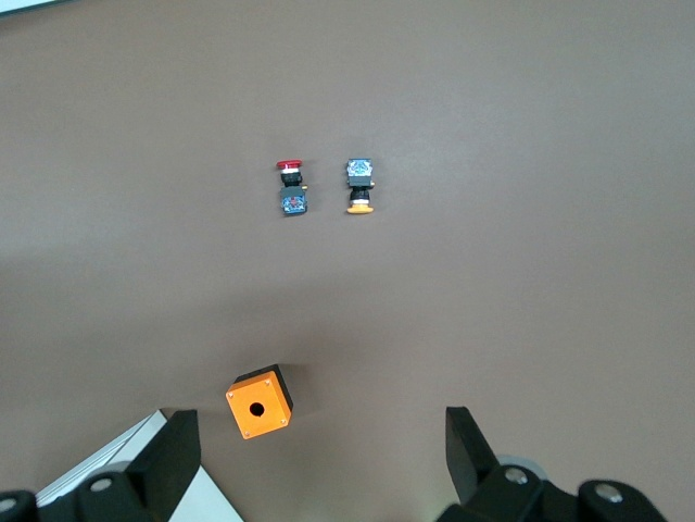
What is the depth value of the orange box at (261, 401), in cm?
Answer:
61.5 centimeters, roughly.
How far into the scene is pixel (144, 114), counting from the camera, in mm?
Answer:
629 millimeters, roughly.
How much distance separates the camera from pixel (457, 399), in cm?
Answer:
It's roughly 68.0 centimeters from the lens.
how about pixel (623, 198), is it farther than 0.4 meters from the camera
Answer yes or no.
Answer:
Yes
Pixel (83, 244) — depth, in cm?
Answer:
Maybe 65.4 centimeters.
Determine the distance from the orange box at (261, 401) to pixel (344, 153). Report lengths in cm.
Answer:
It's about 38.8 centimeters.
